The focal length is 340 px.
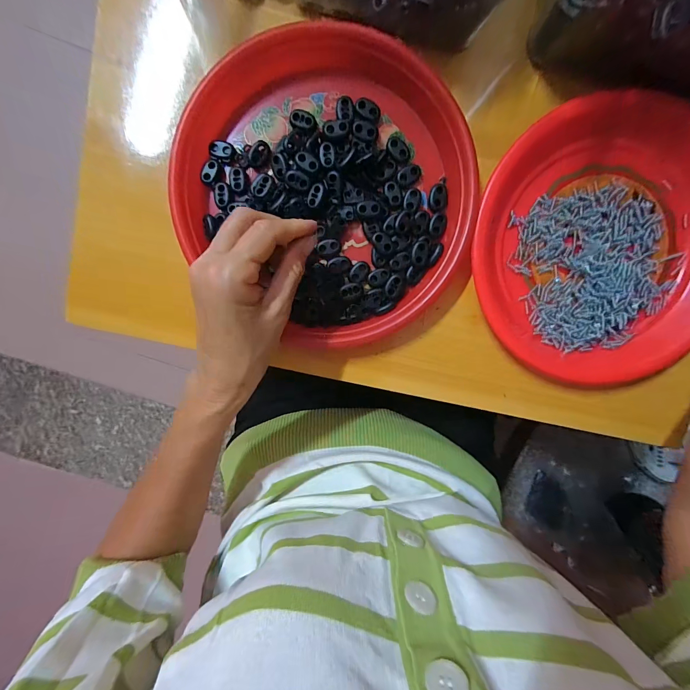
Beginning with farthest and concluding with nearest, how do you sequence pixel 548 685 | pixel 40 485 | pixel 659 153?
pixel 40 485
pixel 659 153
pixel 548 685

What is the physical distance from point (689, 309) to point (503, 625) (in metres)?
0.316

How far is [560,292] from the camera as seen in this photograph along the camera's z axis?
303mm

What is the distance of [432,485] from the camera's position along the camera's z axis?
0.321m

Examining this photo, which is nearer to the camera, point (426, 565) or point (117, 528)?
point (426, 565)

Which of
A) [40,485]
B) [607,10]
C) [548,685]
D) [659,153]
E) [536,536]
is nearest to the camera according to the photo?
[548,685]

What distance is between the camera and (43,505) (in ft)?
5.343

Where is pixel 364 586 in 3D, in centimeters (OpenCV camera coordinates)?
(1.1, 12.9, 18.1)

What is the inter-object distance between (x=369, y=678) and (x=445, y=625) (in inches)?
1.92

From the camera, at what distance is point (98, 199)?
0.299 metres

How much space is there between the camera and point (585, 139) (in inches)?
11.16

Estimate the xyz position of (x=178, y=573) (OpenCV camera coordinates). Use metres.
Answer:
(-0.133, 0.183, 0.271)

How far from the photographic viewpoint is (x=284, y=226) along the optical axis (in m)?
0.222

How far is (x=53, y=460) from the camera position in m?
0.848

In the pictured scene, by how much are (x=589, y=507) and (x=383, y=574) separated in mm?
806

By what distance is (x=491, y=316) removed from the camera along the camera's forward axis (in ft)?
0.973

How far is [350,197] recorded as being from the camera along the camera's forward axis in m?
0.286

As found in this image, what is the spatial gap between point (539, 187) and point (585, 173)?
0.134ft

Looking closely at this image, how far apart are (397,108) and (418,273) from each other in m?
0.141

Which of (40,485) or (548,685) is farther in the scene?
(40,485)

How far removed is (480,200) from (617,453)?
0.801 m

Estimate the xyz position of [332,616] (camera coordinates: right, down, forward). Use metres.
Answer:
(-0.006, 0.129, 0.161)

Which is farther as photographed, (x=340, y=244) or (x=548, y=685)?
(x=340, y=244)
